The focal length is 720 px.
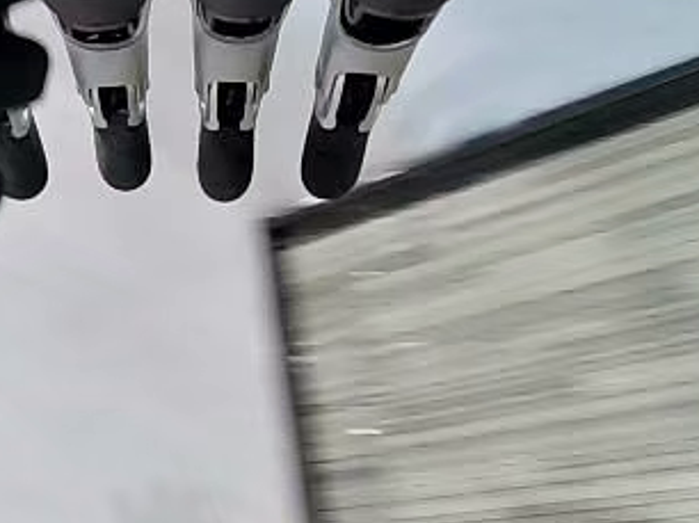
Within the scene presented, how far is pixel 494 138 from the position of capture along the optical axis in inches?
28.11

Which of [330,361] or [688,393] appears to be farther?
[330,361]

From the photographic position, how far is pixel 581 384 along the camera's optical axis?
633 millimetres

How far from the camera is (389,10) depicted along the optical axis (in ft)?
0.384

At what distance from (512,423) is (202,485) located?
268 mm

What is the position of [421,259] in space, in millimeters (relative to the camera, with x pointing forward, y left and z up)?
(725, -65, 1)

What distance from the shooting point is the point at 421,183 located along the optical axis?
74.4 cm

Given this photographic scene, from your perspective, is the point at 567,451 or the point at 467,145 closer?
the point at 567,451

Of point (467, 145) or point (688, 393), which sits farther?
point (467, 145)

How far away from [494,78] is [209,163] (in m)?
0.513

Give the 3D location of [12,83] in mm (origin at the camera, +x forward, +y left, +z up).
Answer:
(65, 32, 17)

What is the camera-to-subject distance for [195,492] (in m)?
0.544

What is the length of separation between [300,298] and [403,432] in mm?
178

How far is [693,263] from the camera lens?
620mm

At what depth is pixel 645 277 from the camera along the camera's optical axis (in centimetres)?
63.3

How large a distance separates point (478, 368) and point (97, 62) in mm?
574

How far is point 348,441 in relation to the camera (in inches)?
28.24

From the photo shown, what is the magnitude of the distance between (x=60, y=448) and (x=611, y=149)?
50.3 cm

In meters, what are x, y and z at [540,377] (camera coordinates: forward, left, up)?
(0.649, -0.153, -0.098)

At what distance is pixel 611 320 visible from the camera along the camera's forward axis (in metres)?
0.635

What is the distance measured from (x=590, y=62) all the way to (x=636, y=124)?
0.206 ft
